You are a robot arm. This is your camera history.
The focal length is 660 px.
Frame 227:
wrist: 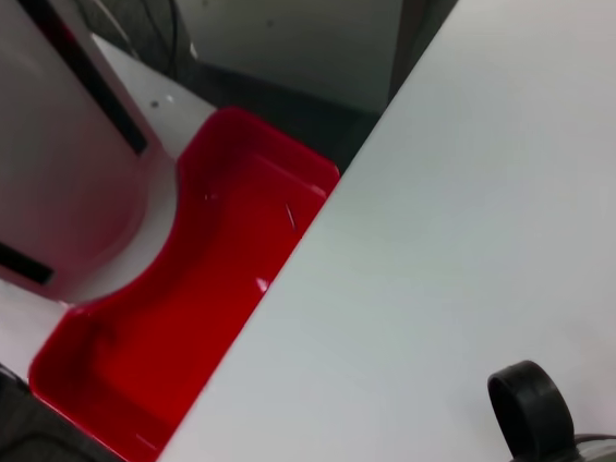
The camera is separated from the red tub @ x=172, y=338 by 73.4 cm.
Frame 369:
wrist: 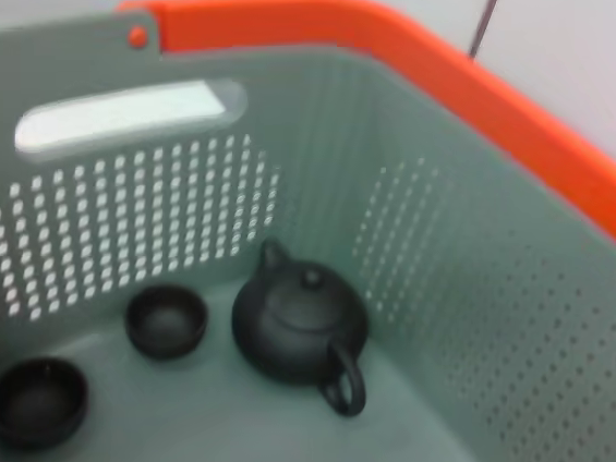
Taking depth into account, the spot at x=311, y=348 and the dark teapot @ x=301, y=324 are 1.4 cm apart.
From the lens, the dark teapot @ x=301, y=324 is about 36.8 cm away.
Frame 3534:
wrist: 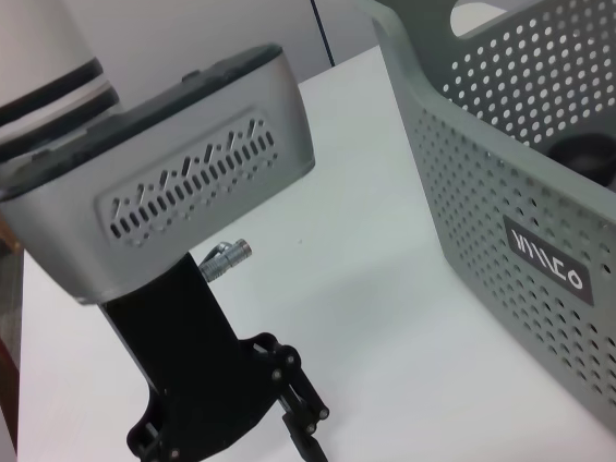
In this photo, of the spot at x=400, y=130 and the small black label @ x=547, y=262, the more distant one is the spot at x=400, y=130.
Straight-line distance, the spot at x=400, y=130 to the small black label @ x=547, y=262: 34.8 cm.
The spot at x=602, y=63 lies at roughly 46.3 cm from the camera.
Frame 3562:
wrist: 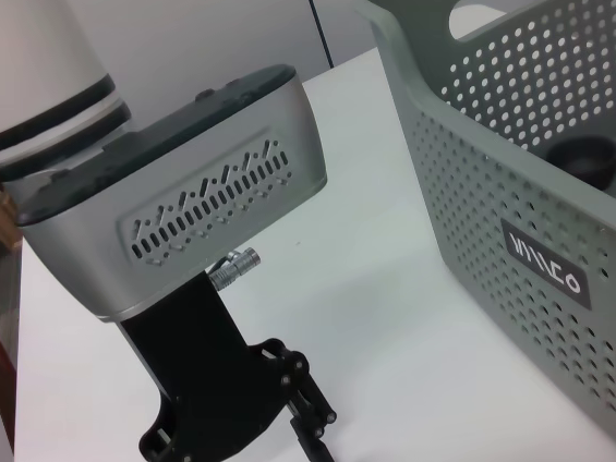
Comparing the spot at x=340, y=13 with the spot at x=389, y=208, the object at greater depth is the spot at x=340, y=13.
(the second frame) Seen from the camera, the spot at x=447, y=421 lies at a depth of 38.2 cm.
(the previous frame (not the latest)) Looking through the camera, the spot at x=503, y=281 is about 35.2 cm away.
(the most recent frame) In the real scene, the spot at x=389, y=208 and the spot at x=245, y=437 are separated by 29.3 cm, point to point.
